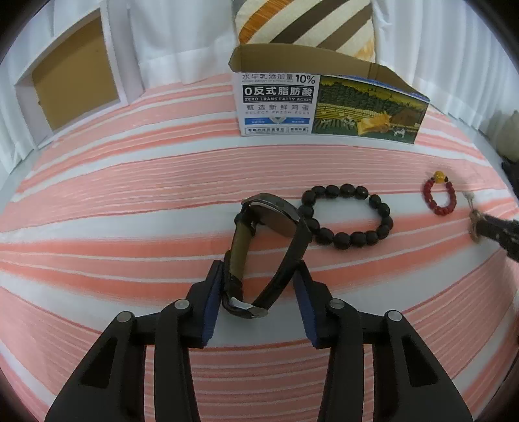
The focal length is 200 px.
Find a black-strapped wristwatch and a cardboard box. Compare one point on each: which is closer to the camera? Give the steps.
Black-strapped wristwatch: pixel (269, 210), depth ≈ 11.6 cm
Cardboard box: pixel (289, 88), depth ≈ 17.6 cm
Compare the depths: 11.6 < 17.6
Closer: black-strapped wristwatch
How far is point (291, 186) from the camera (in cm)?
17.0
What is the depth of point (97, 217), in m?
0.152
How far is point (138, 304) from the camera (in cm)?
10.7
